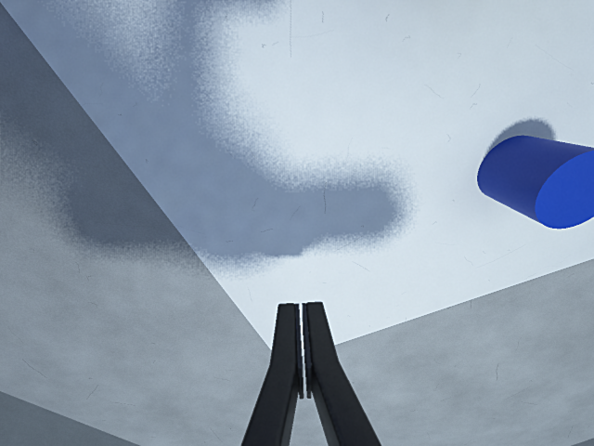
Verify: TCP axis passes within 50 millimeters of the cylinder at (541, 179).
No
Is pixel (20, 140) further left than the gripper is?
Yes
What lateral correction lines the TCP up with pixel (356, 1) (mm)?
Right by 24 millimeters
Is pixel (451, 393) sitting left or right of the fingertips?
Right
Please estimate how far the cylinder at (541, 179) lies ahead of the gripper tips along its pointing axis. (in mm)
18 millimeters
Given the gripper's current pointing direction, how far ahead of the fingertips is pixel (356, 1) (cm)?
5.3 centimeters
